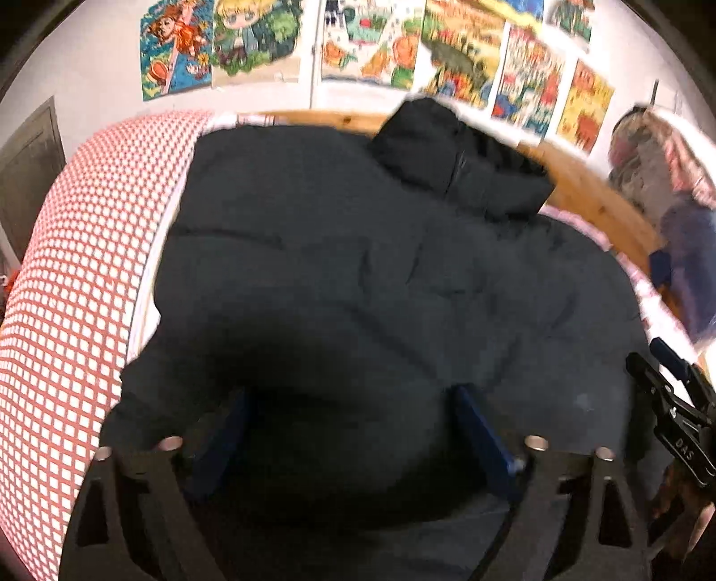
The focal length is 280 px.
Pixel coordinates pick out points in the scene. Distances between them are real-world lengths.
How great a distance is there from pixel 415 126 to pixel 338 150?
7.9 centimetres

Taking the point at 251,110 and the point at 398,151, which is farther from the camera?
the point at 251,110

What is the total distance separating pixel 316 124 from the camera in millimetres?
210

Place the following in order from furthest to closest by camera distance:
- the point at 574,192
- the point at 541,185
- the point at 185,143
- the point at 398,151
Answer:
the point at 574,192
the point at 541,185
the point at 398,151
the point at 185,143

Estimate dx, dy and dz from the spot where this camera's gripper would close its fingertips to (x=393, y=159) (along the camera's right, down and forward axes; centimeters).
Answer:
(3.8, -17.9, 10.4)

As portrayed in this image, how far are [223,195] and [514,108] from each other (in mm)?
964

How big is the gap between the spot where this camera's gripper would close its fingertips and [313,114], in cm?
72.9

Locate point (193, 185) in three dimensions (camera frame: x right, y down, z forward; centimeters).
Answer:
(-11.5, -8.9, 15.8)

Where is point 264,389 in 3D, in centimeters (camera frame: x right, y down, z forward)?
(-4.1, 3.7, 12.0)

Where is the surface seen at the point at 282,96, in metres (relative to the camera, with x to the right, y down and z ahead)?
(-0.199, -0.595, 0.580)

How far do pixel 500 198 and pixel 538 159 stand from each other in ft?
2.353

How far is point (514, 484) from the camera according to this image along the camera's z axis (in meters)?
0.064

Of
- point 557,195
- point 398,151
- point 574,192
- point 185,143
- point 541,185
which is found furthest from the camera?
point 557,195

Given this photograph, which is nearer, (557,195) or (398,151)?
(398,151)

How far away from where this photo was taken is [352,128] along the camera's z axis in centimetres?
63.2

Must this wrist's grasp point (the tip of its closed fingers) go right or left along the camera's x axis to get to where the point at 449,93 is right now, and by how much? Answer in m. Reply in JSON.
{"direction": "right", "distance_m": 0.287}

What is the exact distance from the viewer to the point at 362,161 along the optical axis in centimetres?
20.7

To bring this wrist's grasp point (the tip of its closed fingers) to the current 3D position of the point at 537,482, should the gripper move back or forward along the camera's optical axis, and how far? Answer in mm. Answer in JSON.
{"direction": "back", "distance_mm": 75}

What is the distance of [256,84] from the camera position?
53.5 cm

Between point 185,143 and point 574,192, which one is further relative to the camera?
point 574,192

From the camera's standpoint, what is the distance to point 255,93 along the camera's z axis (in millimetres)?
555

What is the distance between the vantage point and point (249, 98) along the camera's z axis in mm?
562

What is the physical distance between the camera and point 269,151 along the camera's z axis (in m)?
0.191

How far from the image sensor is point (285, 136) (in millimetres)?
198

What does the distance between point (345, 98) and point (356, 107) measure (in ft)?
0.152

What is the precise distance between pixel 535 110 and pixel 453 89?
33.2cm

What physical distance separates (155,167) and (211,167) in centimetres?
5.2
